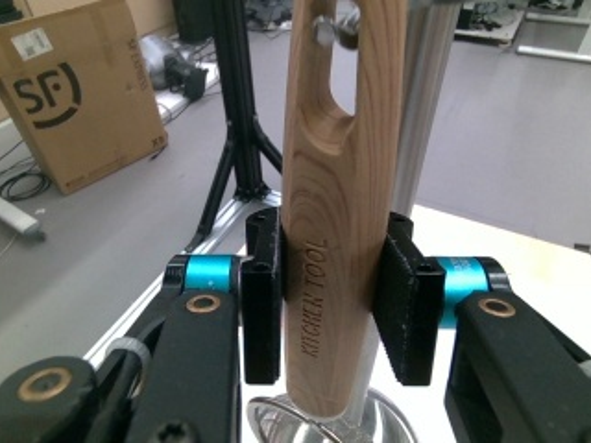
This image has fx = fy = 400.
Q1. At which pixel can you see a wooden handle, and how far away, in centimeters?
A1. (338,213), 8.7 cm

Q2. What distance separates the point at (453,126) from the point at (434,32)?
A2. 200.9 cm

Q3. What's the camera's distance to the point at (109,312)?
A3. 120.7 cm

